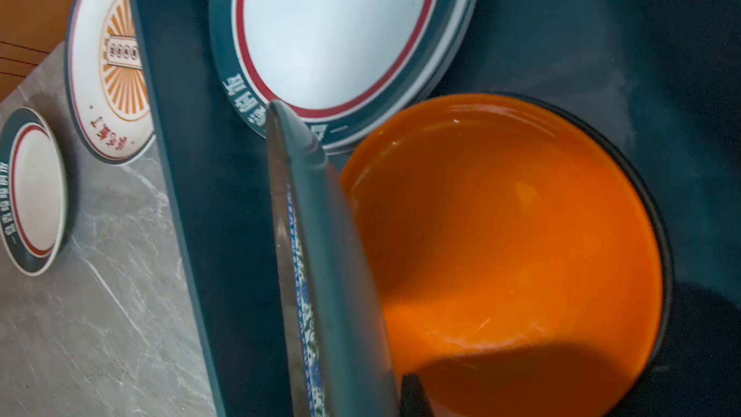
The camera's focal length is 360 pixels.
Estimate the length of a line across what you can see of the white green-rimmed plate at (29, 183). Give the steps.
Real size ≈ 18.1 cm
Edges: (30, 108), (30, 274)
Size in pixels = 274 - 108 = 166 px
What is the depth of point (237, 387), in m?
0.197
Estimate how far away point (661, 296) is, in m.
0.134
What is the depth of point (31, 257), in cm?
43.2
